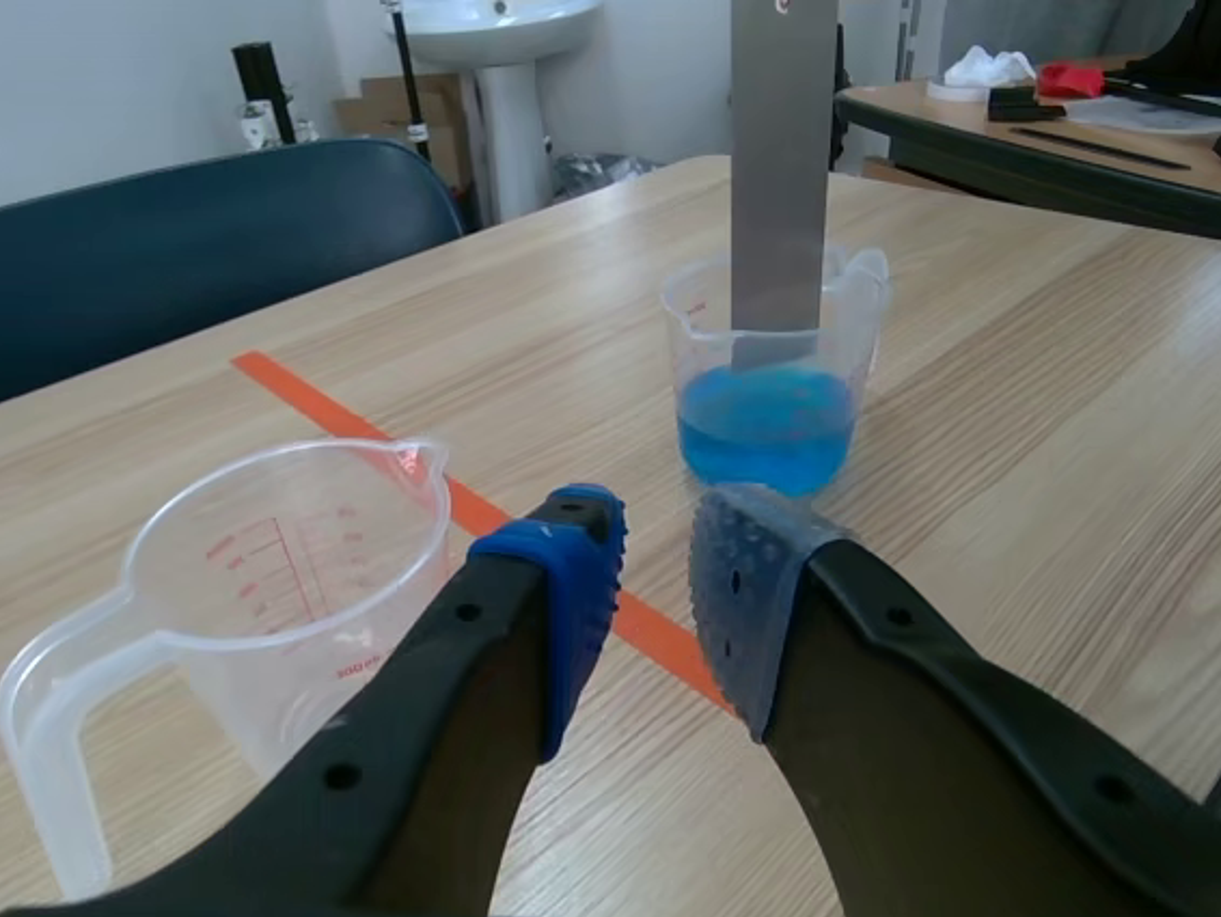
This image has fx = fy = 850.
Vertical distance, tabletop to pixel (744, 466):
2.4 cm
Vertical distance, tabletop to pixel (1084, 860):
15.8 cm
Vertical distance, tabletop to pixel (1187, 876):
16.0 cm
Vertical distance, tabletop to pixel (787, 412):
5.1 cm
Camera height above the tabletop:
22.3 cm
